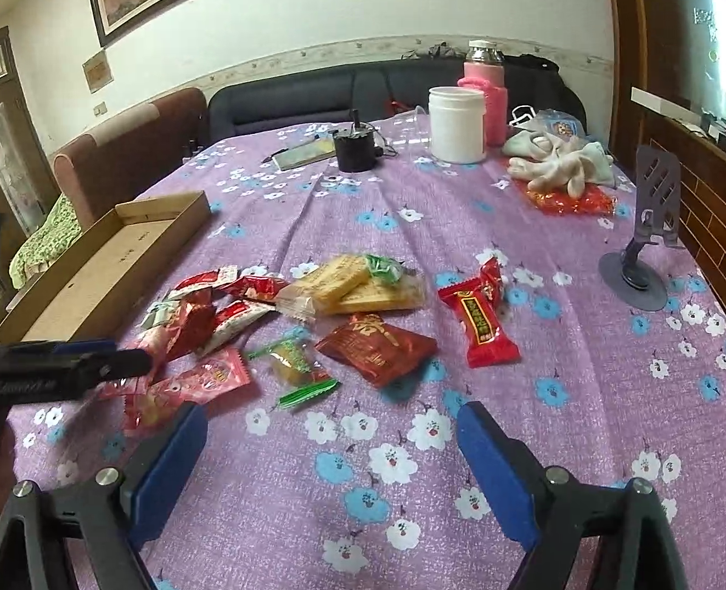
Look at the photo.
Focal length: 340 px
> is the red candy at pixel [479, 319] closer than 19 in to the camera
Yes.
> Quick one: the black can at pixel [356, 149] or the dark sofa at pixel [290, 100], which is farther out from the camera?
The dark sofa.
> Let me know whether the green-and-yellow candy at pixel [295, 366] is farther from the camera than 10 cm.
Yes.
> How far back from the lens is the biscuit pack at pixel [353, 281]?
251 mm.
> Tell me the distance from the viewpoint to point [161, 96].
1650 mm.
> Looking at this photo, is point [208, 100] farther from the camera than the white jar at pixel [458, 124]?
Yes.
